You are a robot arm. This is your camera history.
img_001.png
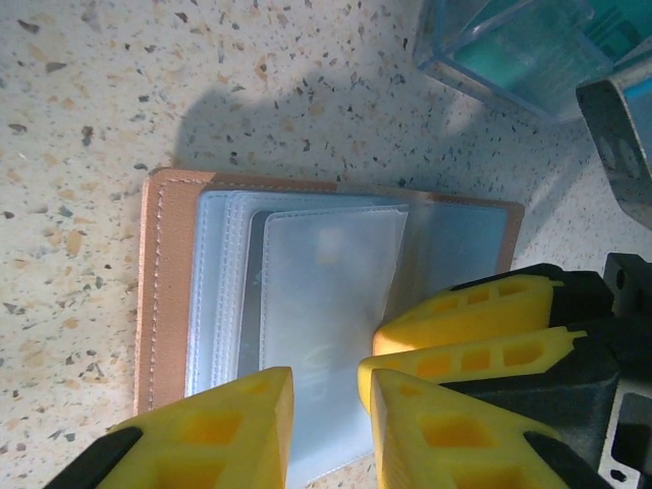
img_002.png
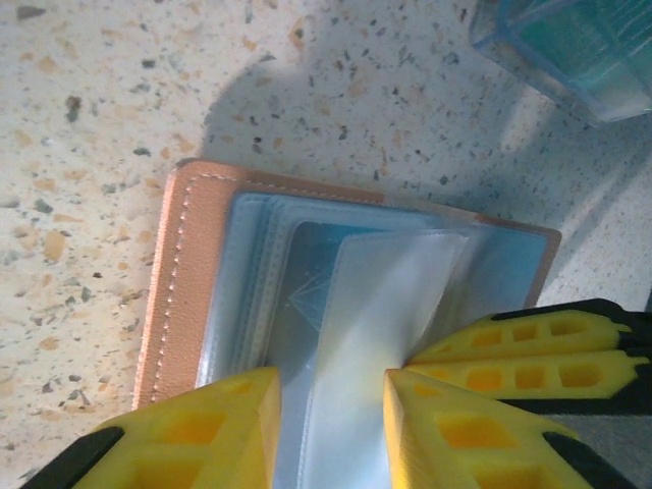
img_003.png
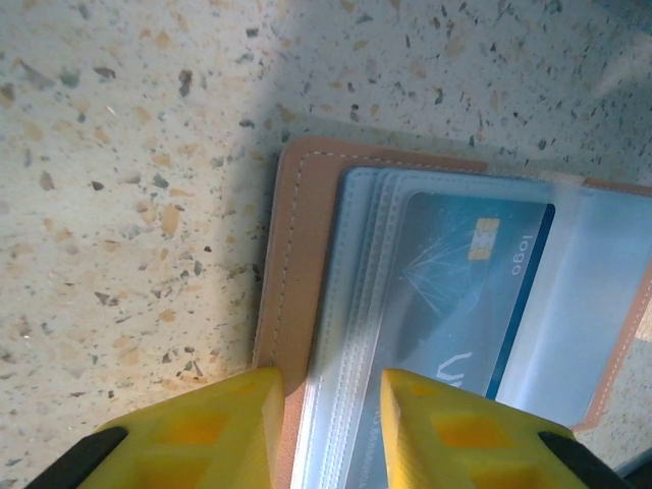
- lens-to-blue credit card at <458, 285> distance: 10.0 cm
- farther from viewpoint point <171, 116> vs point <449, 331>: point <449, 331>
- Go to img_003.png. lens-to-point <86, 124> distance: 6.3 cm
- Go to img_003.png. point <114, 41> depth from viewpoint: 6.2 cm
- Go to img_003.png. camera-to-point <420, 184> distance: 8.3 cm
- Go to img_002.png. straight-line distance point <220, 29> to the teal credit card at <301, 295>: 6.0 cm
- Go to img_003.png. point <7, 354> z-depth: 6.8 cm
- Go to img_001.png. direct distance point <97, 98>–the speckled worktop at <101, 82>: 0.4 cm
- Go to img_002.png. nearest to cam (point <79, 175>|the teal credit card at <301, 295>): point <79, 175>
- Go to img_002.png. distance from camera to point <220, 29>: 7.7 cm
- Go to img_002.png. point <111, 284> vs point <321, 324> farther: point <321, 324>
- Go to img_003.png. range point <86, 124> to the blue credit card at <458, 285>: 8.6 cm
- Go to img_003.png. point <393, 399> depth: 7.7 cm
